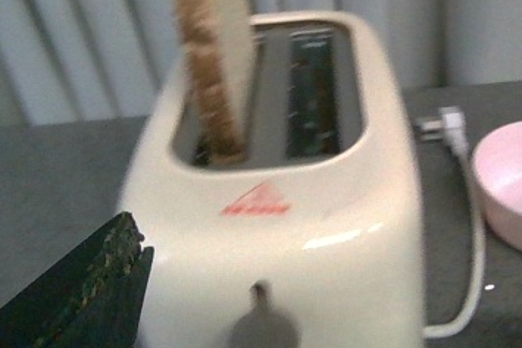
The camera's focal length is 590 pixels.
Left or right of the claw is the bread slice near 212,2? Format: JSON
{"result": "left"}
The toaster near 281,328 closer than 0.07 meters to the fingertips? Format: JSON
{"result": false}
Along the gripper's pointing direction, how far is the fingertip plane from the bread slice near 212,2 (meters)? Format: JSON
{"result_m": 0.172}
